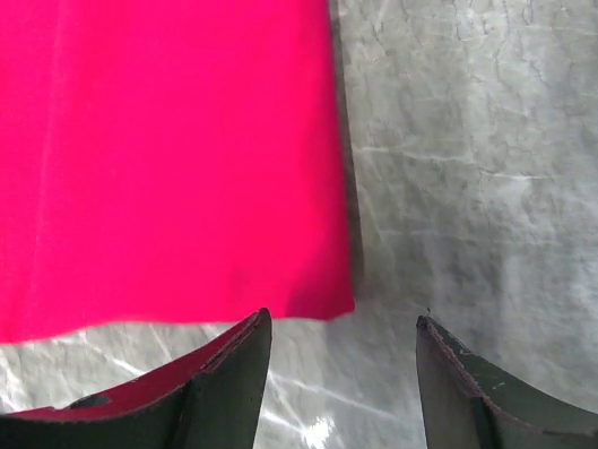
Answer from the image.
> How far are the tips of the gripper jaws from the red cloth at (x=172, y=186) (centimeters)? Just the number.
11
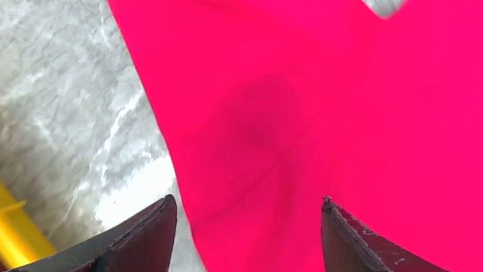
> How far are the tips of the gripper jaws from the red cloth at (x=427, y=117) (centimeters)? Just the number.
22
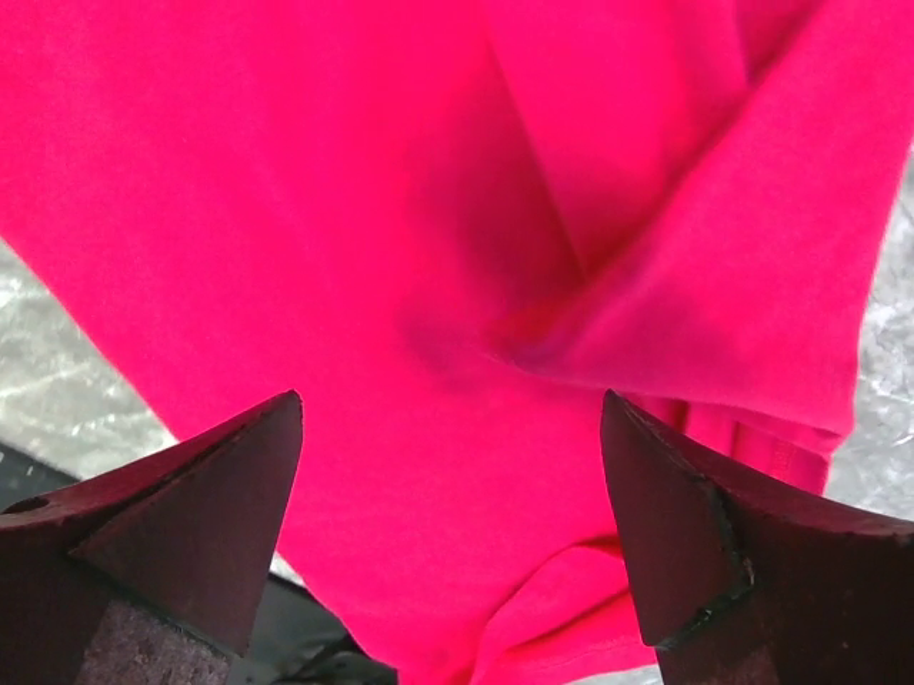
> How far are the tips of the gripper jaws from the red cloth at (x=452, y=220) (centimeters)? Just the number.
7
